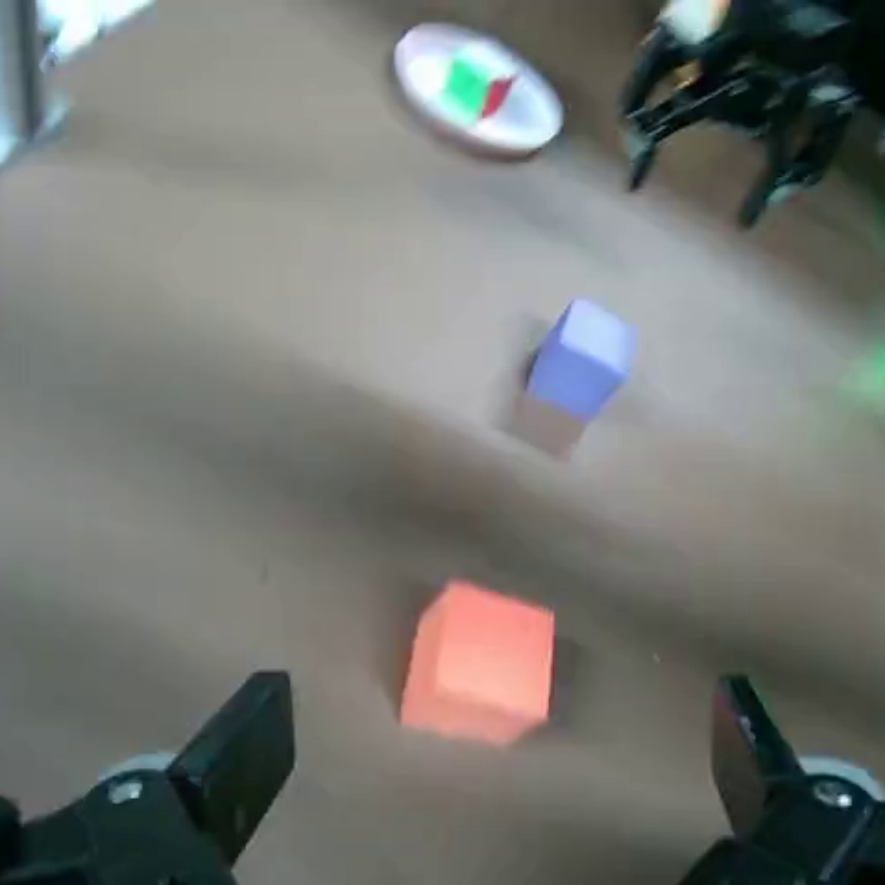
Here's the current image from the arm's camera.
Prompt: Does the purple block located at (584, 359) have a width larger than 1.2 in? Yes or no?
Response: yes

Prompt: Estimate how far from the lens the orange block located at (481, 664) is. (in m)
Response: 0.367 m

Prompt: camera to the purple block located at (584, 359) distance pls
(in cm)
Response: 53.6 cm

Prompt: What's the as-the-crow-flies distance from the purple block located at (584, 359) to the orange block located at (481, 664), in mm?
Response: 253 mm

